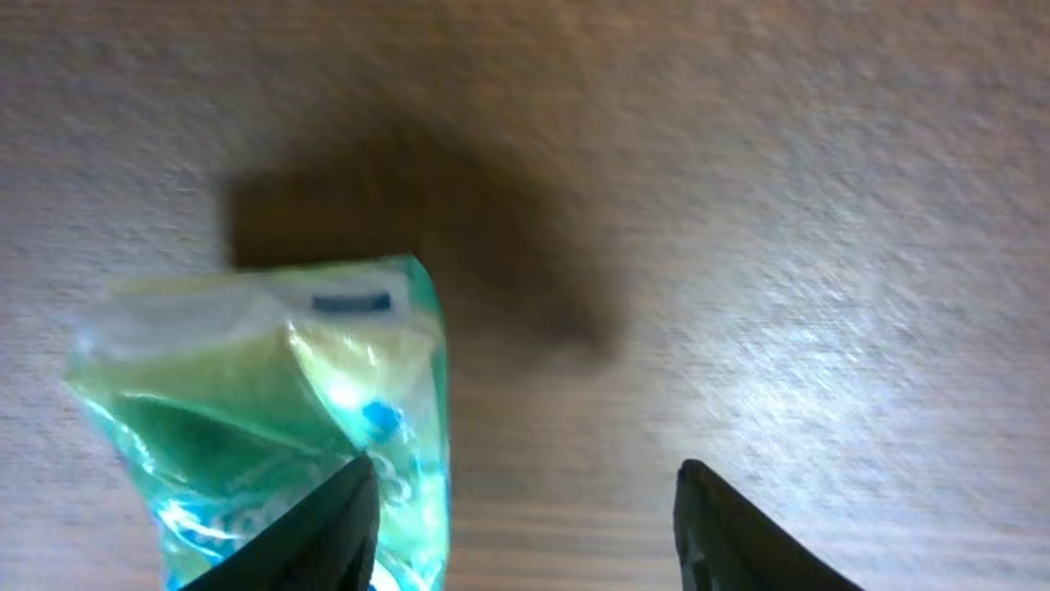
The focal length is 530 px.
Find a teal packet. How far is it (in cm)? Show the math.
Position in the image: (253, 378)
Edges: (104, 433), (446, 422)
Size in the image = √((446 - 104)² + (433 - 422)²) = 342 px
Actual size ≈ 5.6 cm
Distance = focal length × actual size / size in the image = 530 × 5.6 / 342 = 8.7 cm
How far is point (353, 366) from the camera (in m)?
0.084
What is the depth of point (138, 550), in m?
0.135
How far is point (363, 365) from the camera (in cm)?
8.4
